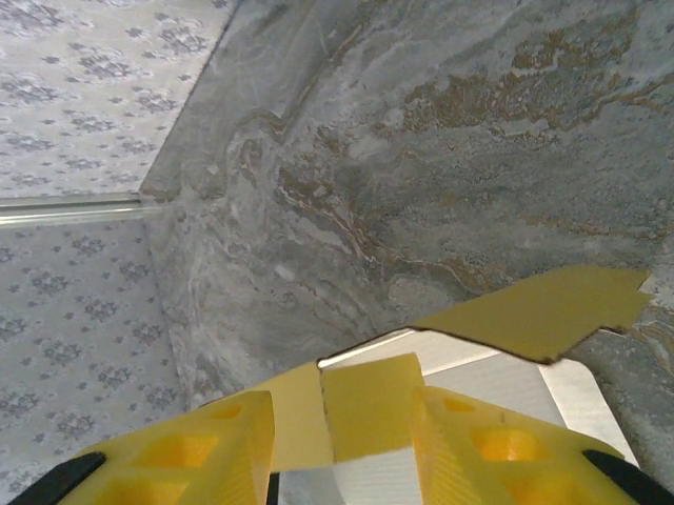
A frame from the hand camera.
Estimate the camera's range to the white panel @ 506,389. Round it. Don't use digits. nine inches
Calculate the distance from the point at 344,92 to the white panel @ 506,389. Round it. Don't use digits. nine inches
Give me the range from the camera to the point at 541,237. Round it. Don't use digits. eight inches
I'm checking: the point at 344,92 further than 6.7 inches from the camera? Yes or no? yes
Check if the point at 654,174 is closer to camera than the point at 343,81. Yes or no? yes
